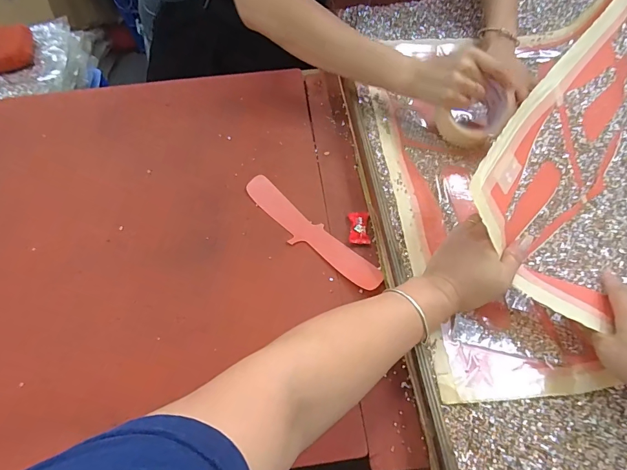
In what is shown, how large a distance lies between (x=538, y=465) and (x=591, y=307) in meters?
0.16

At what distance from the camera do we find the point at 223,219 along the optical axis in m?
0.52

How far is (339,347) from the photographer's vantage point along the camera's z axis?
0.28 meters

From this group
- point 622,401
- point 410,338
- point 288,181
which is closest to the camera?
point 410,338

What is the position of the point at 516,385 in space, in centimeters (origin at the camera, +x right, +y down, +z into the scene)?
(20.7, 15.4, 38.8)

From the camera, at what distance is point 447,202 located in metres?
0.51

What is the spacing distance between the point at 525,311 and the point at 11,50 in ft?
3.79

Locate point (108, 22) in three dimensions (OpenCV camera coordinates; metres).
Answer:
(-0.883, -0.916, 1.640)

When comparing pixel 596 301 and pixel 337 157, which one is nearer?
pixel 596 301

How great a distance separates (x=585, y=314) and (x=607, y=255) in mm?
118

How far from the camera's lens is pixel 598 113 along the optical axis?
46.4cm

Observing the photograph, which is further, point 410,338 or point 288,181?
point 288,181

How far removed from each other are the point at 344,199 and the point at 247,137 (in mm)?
187

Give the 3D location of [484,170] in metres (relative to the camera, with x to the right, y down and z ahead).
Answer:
(0.162, -0.061, 0.361)

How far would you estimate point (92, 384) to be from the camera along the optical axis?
0.43 meters

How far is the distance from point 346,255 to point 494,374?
208 mm

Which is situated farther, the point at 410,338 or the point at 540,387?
the point at 540,387

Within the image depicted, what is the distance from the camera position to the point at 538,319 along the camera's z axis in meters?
0.43

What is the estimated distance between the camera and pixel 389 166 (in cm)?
52.5

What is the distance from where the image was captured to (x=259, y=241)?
49.9 centimetres

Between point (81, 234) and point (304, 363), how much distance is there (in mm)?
401

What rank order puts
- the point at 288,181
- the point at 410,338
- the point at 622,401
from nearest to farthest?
the point at 410,338 → the point at 622,401 → the point at 288,181

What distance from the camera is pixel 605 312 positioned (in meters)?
0.38
